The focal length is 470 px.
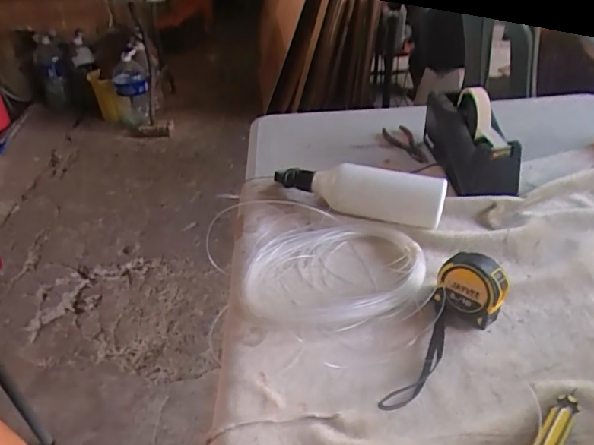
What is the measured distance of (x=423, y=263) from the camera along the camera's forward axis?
0.554 metres

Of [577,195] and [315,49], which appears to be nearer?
[577,195]

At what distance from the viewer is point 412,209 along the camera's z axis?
59.5cm

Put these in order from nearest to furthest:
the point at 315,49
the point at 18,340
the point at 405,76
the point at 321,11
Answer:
the point at 18,340 → the point at 321,11 → the point at 315,49 → the point at 405,76

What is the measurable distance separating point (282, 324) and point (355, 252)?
0.473ft

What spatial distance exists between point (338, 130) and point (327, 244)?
0.310m

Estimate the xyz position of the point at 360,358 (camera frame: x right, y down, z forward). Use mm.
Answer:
(63, 134, 462)

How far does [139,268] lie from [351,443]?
1.492 meters

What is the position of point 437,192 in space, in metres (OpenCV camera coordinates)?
(0.175, -0.037, 0.579)

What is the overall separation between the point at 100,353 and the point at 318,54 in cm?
165.2

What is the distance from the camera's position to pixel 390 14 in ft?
6.023

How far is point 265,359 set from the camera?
463 millimetres

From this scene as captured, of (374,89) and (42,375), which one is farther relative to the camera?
(374,89)

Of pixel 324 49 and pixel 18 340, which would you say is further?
pixel 324 49

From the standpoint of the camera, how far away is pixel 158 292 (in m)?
1.640

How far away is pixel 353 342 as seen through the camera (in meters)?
0.476

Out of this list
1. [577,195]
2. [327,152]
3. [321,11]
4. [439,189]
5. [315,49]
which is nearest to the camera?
[439,189]

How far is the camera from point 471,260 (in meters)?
0.473

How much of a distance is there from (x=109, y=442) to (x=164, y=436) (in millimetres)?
142

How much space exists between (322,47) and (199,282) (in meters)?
1.293

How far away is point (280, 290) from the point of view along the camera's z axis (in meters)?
0.532

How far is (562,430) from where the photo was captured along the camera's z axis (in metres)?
0.382

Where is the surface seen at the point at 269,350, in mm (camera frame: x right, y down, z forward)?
(-28, 130, 472)
